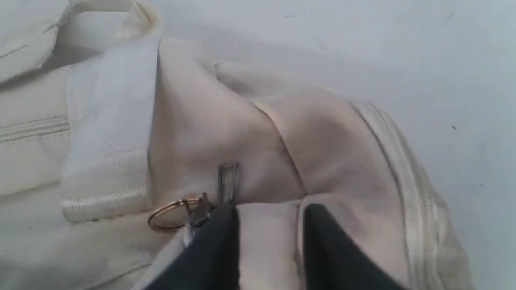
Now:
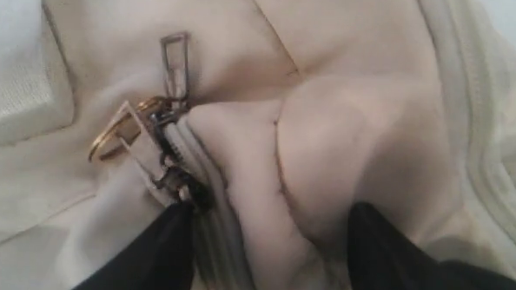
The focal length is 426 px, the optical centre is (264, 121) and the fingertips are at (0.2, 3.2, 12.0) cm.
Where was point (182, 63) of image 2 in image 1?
[232, 181]
